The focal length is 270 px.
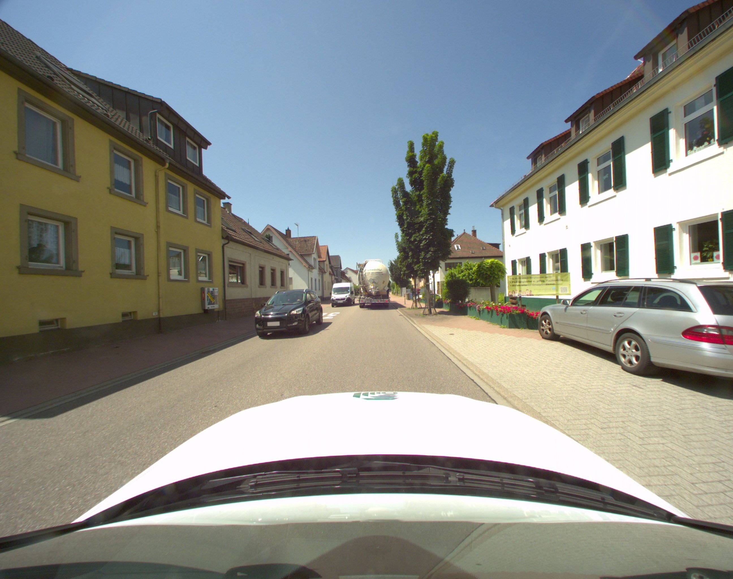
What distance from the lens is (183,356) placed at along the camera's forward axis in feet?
23.7

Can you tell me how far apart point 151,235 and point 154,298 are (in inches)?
91.0

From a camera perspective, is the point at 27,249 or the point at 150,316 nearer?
the point at 27,249

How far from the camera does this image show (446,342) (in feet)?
24.6

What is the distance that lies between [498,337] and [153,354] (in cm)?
937

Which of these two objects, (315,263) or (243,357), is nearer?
(243,357)

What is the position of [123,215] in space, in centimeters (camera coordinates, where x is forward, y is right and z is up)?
(914, -827, 237)

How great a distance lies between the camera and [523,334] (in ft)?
25.7

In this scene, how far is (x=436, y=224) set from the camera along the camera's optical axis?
12.9 meters

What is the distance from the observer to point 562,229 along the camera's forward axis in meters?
13.8

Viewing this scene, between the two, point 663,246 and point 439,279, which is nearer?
point 663,246

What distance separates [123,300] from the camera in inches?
356

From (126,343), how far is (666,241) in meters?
17.4

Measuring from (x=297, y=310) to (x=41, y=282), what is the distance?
671cm

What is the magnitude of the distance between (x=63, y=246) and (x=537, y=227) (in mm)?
20102

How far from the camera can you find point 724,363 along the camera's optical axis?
3.22 m

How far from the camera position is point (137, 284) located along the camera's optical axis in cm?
964

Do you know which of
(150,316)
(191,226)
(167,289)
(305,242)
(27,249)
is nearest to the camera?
(27,249)

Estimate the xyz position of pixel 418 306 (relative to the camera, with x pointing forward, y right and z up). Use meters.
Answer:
(21.04, 3.62, -1.45)

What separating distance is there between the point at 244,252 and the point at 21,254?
1121 cm

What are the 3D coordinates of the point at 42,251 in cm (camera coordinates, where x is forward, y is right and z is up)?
(768, -921, 101)

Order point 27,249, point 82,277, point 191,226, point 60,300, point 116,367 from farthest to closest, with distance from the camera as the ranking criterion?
1. point 191,226
2. point 82,277
3. point 60,300
4. point 27,249
5. point 116,367

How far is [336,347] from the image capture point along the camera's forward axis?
7.27 metres
